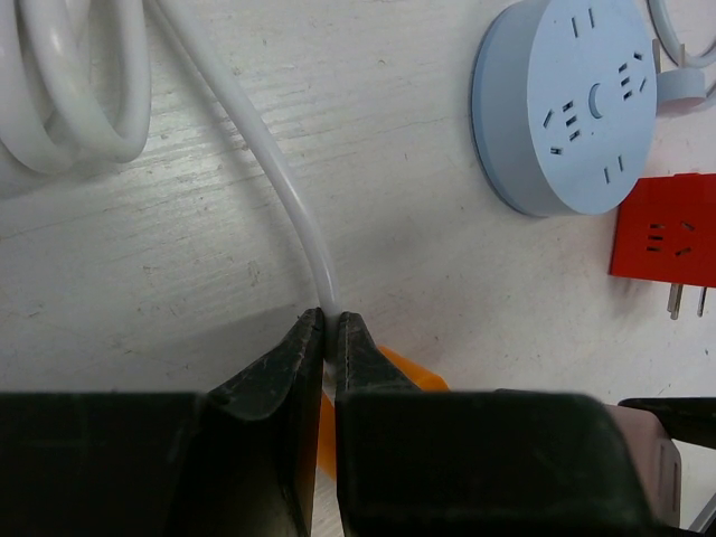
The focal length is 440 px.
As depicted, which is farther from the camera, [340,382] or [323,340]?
[323,340]

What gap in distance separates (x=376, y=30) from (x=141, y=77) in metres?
0.089

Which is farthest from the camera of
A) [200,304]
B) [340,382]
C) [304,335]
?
[200,304]

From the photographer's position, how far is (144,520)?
3.1 cm

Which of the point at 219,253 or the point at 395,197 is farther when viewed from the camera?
the point at 395,197

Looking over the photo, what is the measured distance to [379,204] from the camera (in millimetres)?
171

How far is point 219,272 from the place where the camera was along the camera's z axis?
0.464ft

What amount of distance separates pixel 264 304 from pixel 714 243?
227mm

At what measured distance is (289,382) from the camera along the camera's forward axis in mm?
86

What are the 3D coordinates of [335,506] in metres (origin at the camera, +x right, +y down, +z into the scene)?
(-0.006, 0.094, 0.176)

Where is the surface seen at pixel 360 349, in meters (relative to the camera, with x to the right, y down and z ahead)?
(0.003, 0.018, 0.106)

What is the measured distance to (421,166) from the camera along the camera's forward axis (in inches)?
7.06

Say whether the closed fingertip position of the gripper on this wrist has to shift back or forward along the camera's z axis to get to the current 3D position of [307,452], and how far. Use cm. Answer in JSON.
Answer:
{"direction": "back", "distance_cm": 5.7}

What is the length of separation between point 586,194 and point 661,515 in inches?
5.09

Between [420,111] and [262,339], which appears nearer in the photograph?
[262,339]

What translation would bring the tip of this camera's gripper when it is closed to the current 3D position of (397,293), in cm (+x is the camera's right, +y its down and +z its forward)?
(2.5, -0.8, 3.1)

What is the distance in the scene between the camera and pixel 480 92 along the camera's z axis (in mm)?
183

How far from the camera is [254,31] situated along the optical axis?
0.138 metres

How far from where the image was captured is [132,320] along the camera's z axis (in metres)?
0.129

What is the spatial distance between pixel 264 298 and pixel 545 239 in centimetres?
15.4

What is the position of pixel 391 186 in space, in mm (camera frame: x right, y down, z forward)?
(16, -34, 173)

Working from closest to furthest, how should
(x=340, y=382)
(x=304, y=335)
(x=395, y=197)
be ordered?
(x=340, y=382)
(x=304, y=335)
(x=395, y=197)

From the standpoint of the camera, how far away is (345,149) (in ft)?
0.525

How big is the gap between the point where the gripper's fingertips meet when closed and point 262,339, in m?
0.026

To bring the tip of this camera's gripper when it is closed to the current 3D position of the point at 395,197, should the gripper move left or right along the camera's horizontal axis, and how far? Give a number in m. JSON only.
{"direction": "right", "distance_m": 0.024}

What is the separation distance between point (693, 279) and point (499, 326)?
11.0 cm
